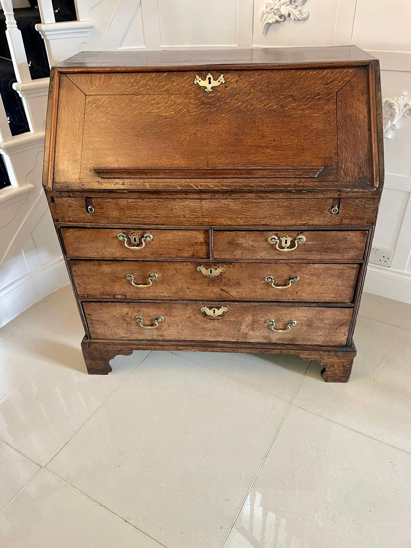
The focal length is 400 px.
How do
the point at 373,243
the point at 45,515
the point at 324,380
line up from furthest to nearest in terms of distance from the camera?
the point at 373,243 → the point at 324,380 → the point at 45,515

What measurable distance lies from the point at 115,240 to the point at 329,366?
99 cm

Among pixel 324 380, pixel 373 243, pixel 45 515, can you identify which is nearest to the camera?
pixel 45 515

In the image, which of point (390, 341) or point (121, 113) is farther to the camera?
point (390, 341)

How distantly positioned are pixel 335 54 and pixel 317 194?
56 cm

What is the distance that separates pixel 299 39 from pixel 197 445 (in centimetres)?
172

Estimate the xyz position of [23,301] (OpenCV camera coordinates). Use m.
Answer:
(-0.96, 0.15, 2.11)

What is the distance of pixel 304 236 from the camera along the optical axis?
1.33 meters

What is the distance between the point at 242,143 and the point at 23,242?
131 centimetres

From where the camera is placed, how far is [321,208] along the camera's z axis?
1.27 m

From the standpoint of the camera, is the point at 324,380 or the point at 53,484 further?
the point at 324,380

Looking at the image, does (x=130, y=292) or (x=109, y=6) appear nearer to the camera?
(x=130, y=292)

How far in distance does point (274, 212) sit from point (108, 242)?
0.58 m

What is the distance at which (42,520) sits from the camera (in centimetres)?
124

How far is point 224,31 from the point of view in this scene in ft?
6.00

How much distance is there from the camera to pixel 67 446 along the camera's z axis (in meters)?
1.45

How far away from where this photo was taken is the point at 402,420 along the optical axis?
1.50 meters

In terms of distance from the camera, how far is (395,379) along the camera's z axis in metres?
1.66

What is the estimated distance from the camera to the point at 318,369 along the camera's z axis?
1.73m

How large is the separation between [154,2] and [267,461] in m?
2.01

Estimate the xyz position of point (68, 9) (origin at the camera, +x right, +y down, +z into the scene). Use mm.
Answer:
(-626, -1211, 1816)

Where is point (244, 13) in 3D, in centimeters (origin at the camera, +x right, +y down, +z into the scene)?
(17, -116, 176)

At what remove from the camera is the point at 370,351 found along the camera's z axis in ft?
5.88
